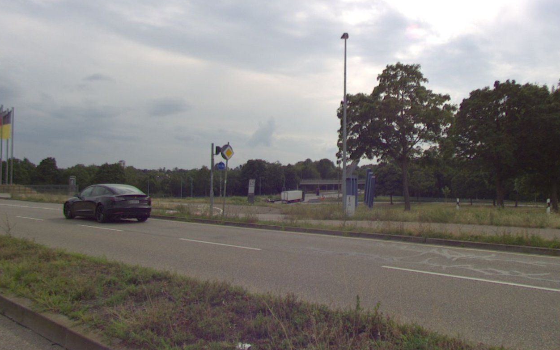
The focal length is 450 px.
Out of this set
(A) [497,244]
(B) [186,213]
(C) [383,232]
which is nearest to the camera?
(A) [497,244]

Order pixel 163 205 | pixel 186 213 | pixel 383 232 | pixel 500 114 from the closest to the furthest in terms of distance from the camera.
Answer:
pixel 383 232, pixel 163 205, pixel 186 213, pixel 500 114

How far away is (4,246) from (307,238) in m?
6.99

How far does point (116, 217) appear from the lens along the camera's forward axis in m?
16.2

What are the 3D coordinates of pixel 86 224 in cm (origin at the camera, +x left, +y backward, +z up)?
(711, -1680, -174)

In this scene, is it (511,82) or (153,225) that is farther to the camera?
(511,82)

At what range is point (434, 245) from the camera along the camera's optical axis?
11.3 m

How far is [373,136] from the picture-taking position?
98.6 feet

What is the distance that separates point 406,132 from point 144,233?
2042cm

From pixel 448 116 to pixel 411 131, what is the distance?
9.55ft

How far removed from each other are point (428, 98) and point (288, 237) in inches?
866

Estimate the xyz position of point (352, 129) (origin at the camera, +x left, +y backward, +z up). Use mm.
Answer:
(-5146, -31352, 3125)

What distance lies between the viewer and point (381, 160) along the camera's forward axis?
37.8m

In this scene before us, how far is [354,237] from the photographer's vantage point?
1291cm

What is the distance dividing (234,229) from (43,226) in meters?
6.42

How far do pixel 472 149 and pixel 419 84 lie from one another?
22.1ft

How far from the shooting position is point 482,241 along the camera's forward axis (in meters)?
10.8

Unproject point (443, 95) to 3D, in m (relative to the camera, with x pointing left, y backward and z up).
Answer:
(-11.47, -30.70, 5.40)

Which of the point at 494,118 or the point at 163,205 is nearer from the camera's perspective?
the point at 163,205

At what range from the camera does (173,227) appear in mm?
15657

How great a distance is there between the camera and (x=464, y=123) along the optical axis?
1431 inches

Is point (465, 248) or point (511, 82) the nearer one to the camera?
point (465, 248)

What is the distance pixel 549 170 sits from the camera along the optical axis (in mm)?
43371
